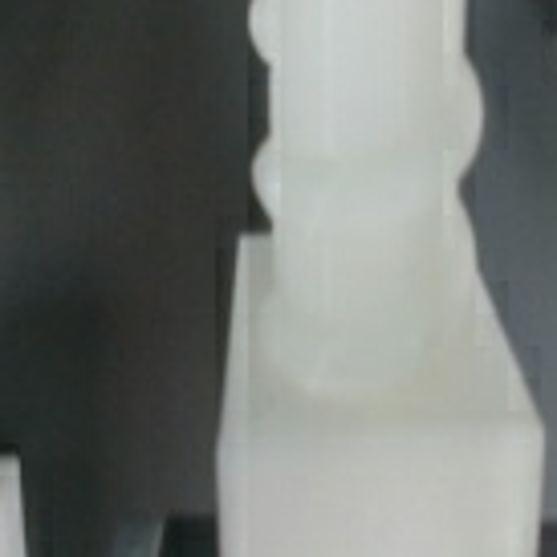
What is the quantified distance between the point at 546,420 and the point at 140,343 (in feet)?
0.28

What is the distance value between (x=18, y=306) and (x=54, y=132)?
2.2 cm

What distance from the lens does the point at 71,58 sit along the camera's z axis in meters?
0.12

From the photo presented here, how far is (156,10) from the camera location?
11.6cm

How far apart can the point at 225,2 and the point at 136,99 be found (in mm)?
20

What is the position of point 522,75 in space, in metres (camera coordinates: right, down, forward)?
(0.046, -0.021, 0.117)

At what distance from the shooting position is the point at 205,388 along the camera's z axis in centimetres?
13.2

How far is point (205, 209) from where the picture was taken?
0.407 feet

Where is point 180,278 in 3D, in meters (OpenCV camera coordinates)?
(-0.019, 0.000, 0.127)

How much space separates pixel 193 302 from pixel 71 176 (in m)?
0.03

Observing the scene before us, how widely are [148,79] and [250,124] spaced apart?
0.02 meters

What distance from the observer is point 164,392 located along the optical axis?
0.435 ft

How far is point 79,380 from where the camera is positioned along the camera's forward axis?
0.13 metres

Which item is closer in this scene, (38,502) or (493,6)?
(493,6)

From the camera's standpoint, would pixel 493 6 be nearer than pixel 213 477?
Yes

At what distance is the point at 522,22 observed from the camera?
0.12 metres

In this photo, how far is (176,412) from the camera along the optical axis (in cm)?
13.4

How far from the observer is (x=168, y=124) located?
0.396 ft

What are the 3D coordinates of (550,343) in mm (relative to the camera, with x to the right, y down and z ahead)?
(55, 7, 128)

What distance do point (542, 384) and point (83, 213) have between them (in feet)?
0.31
